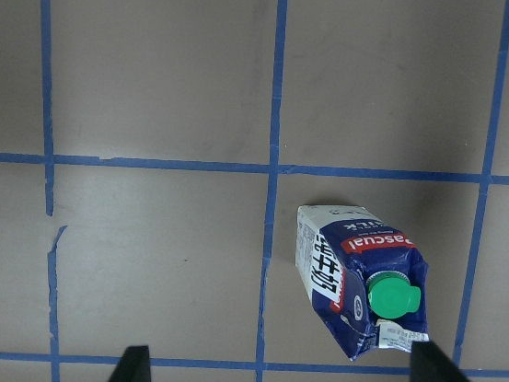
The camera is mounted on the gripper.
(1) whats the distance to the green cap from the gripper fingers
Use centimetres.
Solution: about 16.6 cm
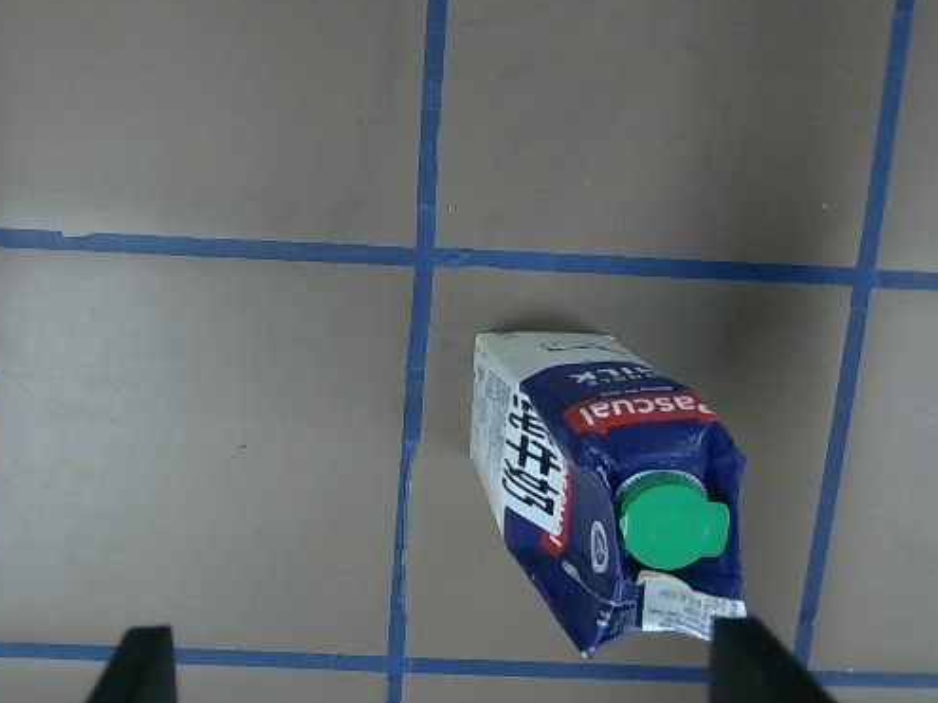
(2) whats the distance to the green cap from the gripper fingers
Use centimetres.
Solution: about 16.2 cm
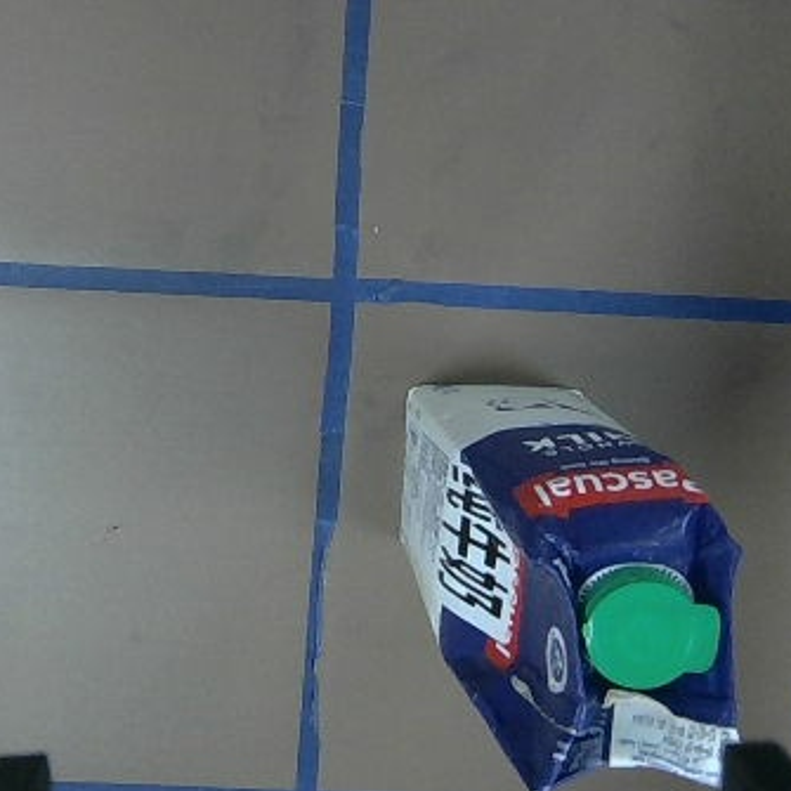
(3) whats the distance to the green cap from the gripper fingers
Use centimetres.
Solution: about 15.6 cm
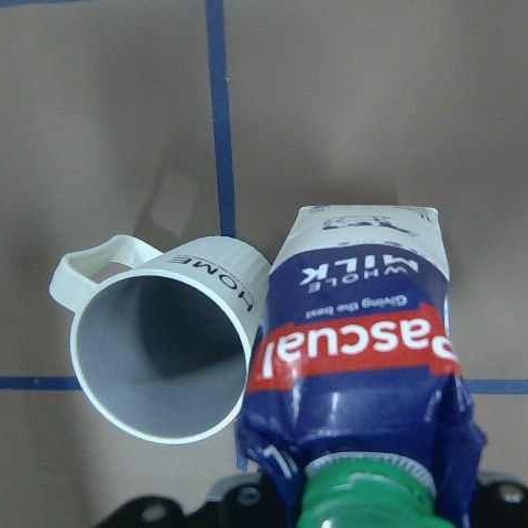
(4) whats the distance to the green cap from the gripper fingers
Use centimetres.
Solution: about 4.5 cm
